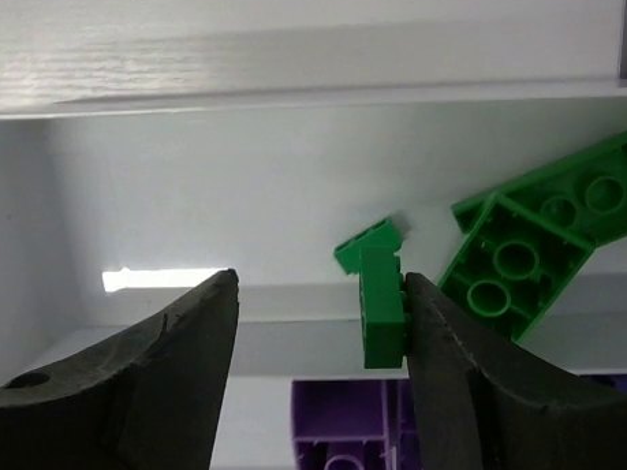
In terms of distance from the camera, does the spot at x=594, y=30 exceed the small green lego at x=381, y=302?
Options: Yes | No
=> Yes
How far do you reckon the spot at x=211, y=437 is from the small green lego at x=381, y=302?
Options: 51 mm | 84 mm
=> 51 mm
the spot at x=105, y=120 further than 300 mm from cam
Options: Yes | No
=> No
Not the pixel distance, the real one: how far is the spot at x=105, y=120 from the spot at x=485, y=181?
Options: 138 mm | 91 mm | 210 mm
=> 138 mm
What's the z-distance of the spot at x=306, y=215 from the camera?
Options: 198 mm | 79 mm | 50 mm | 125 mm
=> 198 mm
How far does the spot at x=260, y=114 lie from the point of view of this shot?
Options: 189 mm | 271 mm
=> 189 mm
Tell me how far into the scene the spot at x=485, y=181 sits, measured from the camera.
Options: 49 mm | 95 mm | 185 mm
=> 185 mm
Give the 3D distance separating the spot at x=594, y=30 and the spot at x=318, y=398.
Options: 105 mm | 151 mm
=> 151 mm
